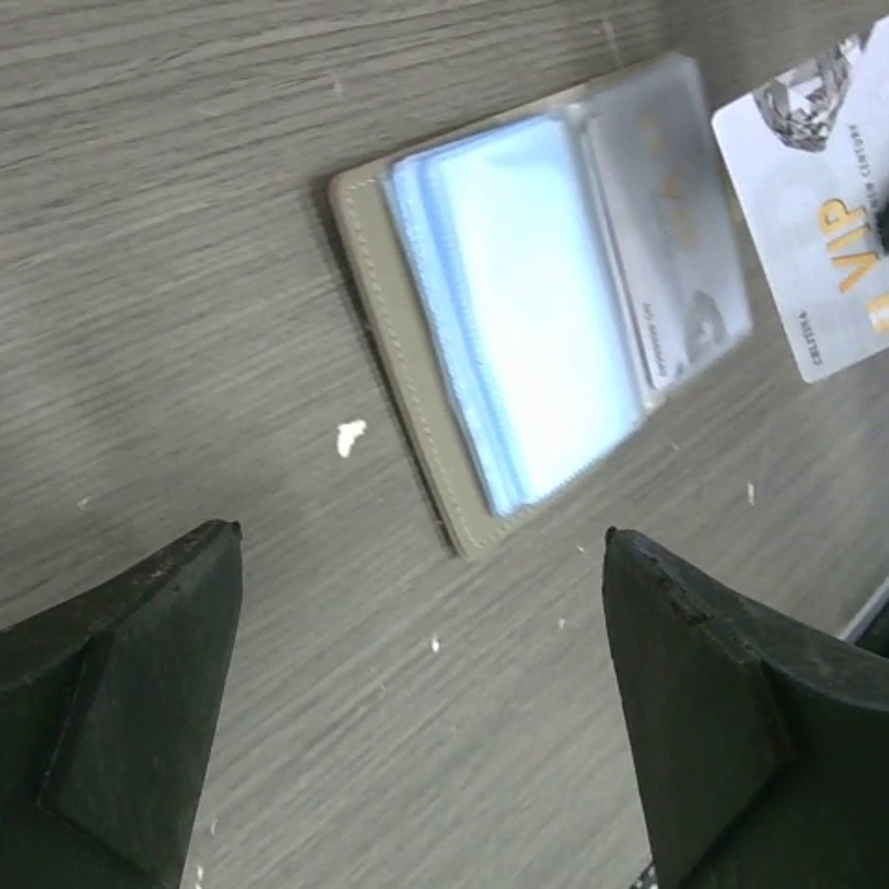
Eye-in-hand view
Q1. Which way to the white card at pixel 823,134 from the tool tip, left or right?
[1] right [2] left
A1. [1] right

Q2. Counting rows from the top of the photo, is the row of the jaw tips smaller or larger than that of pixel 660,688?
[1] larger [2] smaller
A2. [2] smaller

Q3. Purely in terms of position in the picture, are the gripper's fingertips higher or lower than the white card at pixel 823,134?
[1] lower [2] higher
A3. [1] lower

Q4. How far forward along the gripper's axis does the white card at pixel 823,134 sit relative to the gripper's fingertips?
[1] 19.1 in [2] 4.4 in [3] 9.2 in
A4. [2] 4.4 in

